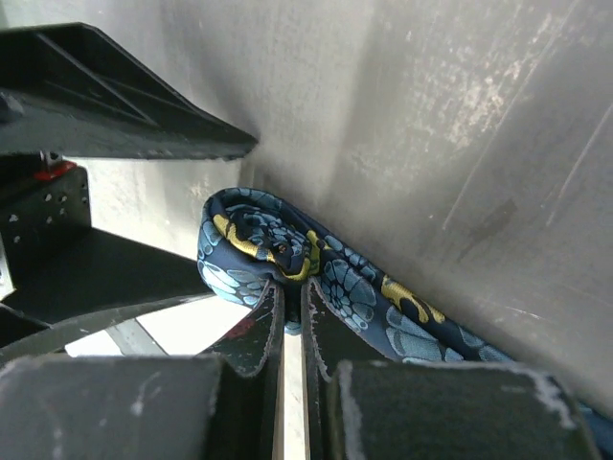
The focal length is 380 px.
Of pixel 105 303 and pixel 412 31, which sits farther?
pixel 105 303

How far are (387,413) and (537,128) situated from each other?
0.271ft

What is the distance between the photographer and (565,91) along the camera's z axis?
8.0cm

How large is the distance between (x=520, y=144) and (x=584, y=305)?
0.149 feet

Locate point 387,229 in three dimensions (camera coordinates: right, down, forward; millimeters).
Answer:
(28, -1, 128)

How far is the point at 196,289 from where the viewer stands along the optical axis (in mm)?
180

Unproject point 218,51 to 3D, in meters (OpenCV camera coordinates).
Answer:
(-0.034, -0.071, 0.145)

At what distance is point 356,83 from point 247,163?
0.217 ft

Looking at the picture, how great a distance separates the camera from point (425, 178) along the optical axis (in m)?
0.111

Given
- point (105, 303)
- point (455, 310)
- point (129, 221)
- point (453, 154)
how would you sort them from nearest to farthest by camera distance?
point (453, 154) → point (455, 310) → point (105, 303) → point (129, 221)

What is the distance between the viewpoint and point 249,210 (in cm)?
14.4

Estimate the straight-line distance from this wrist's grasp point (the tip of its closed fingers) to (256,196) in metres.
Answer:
0.038

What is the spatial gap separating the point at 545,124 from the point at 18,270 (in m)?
0.198

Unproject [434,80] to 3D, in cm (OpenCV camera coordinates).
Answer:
(3.3, -4.0, 9.8)

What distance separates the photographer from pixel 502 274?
0.353ft

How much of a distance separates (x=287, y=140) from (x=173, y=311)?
220 millimetres

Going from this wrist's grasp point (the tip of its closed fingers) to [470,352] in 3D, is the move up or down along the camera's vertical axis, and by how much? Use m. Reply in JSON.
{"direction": "down", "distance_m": 0.018}

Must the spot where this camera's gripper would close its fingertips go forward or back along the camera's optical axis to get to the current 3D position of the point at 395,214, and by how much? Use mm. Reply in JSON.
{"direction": "back", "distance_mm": 26}

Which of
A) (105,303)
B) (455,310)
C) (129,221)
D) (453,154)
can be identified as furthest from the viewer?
(129,221)

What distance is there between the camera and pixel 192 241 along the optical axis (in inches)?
9.03

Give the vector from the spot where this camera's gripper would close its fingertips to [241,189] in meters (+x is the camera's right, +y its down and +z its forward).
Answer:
(-0.022, -0.038, 0.001)

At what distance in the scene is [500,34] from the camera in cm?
8.4

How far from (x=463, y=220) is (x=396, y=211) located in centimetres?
2.2

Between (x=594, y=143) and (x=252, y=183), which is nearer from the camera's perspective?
(x=594, y=143)

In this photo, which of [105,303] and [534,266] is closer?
[534,266]

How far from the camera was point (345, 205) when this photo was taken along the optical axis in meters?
0.136

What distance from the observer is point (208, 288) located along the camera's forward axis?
181mm
